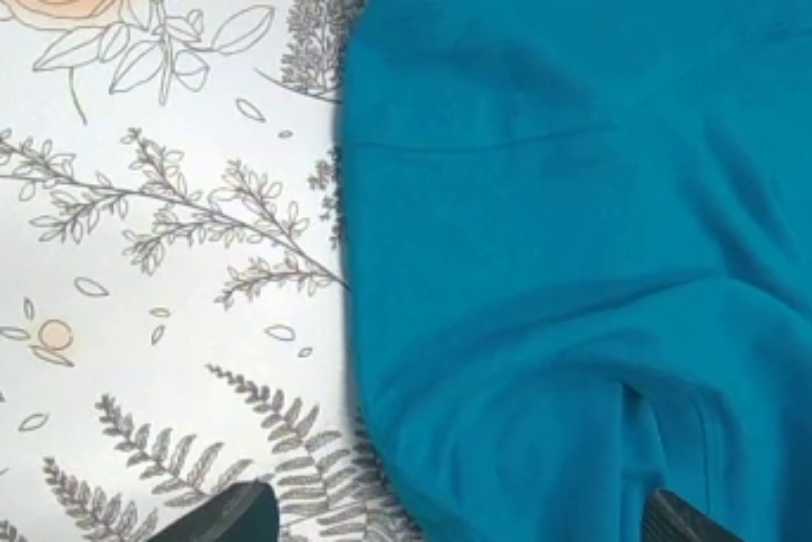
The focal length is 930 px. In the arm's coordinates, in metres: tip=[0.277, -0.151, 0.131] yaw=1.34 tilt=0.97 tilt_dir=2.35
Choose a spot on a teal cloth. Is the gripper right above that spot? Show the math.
Teal cloth: at (727, 240)
Spot straight below the gripper: (180, 424)
Gap right in the picture: about 0.206 m
Gap up in the picture: about 0.055 m
Picture right, in the arm's axes = (cos(yaw), sin(yaw)) = (cos(1.34), sin(1.34)) = (0.229, 0.973)
Picture up, in the arm's axes = (-sin(yaw), cos(yaw)) = (-0.973, 0.229)
Move = gap right * picture right + gap up * picture up = 0.206 * (0.229, 0.973) + 0.055 * (-0.973, 0.229) = (-0.006, 0.213) m
Goal = tip + move = (0.277, -0.151) + (-0.006, 0.213) = (0.271, 0.062) m
Distance to move = sqrt((-0.006)^2 + 0.213^2) = 0.213 m
Lined up (within 0.02 m)? 0.213 >= 0.02, so no
